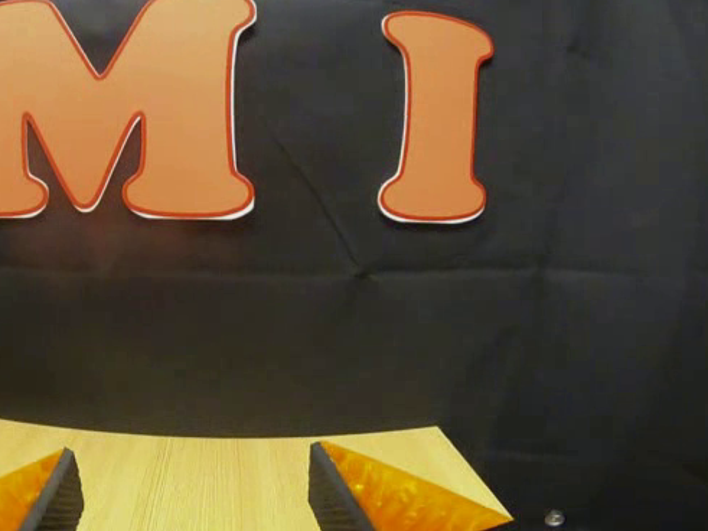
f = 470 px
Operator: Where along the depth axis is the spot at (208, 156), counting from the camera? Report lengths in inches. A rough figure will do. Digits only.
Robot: 18
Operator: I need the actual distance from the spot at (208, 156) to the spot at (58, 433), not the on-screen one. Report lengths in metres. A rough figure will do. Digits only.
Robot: 0.51
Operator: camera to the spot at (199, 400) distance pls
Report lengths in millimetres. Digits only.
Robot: 578
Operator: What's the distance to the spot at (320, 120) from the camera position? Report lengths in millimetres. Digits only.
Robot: 495
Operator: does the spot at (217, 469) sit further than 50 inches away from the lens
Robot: No
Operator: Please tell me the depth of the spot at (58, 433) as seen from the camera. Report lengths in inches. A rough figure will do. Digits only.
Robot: 21
